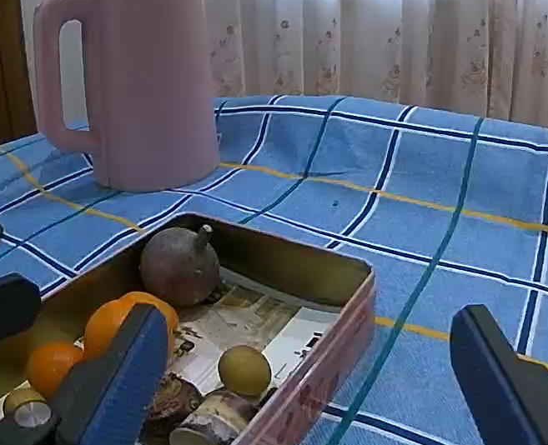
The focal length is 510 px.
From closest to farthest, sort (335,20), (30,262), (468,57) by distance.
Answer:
(30,262) < (335,20) < (468,57)

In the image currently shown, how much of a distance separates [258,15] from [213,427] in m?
1.07

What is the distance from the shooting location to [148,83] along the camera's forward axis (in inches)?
18.23

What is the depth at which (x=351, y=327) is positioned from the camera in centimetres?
25.7

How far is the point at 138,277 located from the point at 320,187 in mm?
213

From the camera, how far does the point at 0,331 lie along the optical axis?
13.8 centimetres

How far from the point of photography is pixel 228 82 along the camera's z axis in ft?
3.74

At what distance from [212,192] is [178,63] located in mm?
128

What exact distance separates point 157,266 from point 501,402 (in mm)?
253

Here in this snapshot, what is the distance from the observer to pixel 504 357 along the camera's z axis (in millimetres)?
95

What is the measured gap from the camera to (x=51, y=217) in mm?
452

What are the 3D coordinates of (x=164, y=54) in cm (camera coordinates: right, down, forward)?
(-10.4, -15.6, 45.6)

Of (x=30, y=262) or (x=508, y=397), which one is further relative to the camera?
(x=30, y=262)

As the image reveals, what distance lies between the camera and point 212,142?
532 millimetres

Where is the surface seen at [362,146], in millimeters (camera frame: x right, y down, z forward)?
(86, -74, 491)

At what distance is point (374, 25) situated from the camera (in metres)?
1.26

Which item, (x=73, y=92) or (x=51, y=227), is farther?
(x=73, y=92)

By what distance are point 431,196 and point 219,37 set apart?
801mm

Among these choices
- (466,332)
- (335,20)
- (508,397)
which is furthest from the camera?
(335,20)

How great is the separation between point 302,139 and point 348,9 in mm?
875

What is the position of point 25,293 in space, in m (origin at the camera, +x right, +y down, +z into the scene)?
(-0.079, 0.024, 0.149)

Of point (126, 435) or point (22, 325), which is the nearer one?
point (126, 435)

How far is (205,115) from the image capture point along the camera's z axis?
51.4 centimetres
